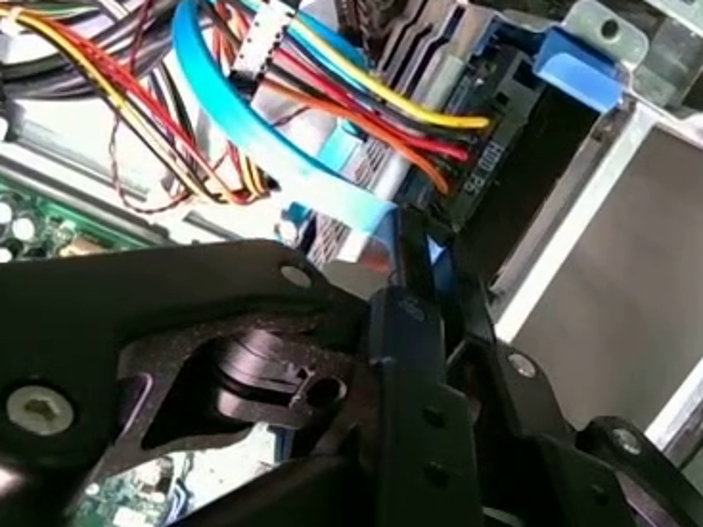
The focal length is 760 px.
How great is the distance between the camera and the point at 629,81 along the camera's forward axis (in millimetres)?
152

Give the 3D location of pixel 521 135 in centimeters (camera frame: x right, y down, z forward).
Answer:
(3.5, -2.6, 15.6)

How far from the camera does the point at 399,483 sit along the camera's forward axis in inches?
3.09

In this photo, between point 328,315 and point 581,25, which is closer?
point 328,315

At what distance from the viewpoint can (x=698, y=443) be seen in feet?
0.537

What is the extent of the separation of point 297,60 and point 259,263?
5.0 cm

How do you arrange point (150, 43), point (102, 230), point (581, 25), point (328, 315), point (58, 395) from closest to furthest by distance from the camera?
point (58, 395) → point (328, 315) → point (581, 25) → point (150, 43) → point (102, 230)

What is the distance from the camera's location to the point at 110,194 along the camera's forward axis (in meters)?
0.306

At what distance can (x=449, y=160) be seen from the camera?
154 millimetres

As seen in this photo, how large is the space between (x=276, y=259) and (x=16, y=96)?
0.170 m

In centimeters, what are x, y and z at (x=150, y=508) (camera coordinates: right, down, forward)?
(-9.5, 11.6, 35.1)

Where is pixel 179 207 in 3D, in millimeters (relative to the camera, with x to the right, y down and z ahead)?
(-67, -21, 299)

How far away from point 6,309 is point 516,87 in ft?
0.357

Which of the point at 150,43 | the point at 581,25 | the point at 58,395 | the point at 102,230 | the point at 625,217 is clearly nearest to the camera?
the point at 58,395

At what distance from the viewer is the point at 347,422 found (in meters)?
0.099

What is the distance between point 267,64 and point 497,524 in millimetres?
93

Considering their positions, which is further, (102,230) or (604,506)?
(102,230)

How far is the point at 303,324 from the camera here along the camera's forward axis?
11.1cm

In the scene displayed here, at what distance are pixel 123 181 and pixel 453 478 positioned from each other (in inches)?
9.88

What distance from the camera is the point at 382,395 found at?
9.3 centimetres

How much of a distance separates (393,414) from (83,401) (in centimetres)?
3.5

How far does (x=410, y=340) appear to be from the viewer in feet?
0.365

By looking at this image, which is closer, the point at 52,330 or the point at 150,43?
the point at 52,330
